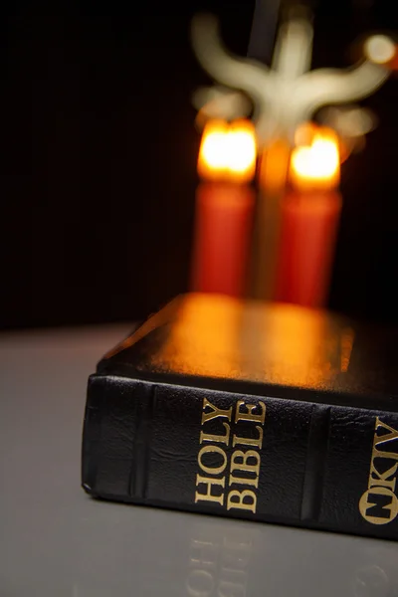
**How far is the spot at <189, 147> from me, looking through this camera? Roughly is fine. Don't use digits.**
seven hundred twenty-five millimetres

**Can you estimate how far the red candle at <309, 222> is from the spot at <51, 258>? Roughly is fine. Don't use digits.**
one hundred seventy-eight millimetres

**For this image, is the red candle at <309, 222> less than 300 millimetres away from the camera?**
no

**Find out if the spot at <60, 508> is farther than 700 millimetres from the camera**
no

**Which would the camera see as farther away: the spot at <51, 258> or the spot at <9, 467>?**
the spot at <51, 258>

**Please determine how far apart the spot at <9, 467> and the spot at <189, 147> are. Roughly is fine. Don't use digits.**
three hundred ninety-six millimetres

